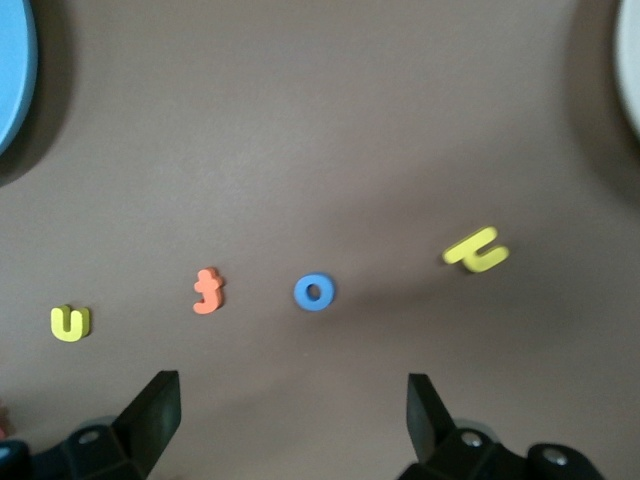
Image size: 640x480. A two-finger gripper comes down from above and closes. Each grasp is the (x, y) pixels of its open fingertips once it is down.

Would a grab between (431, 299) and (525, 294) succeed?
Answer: No

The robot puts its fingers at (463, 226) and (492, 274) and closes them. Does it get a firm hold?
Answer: Yes

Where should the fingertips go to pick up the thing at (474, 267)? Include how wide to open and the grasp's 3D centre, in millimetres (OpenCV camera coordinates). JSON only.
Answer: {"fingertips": [[455, 222], [491, 283]], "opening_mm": 46, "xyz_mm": [96, 8, 245]}

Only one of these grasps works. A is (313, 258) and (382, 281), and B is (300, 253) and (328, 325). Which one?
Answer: B

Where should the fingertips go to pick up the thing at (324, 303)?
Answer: [[282, 277], [348, 301]]

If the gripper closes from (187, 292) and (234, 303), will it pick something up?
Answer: Yes

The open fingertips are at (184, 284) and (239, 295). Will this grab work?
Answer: Yes

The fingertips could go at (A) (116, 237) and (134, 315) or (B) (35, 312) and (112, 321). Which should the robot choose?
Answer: B

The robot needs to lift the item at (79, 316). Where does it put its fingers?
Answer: [[44, 318], [103, 323]]

